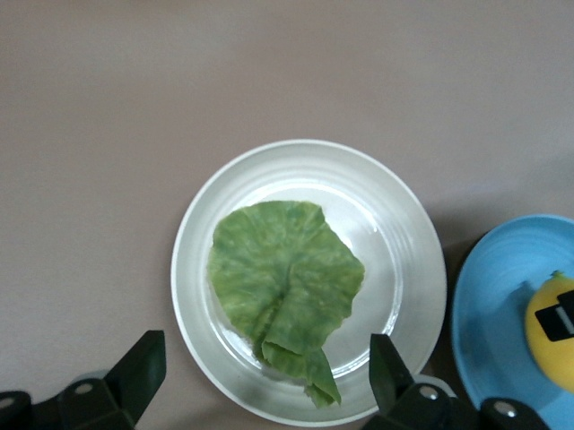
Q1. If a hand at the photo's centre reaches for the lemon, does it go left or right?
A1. Right

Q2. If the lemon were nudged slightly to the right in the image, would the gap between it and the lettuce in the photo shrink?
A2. No

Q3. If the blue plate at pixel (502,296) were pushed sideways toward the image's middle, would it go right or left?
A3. Left

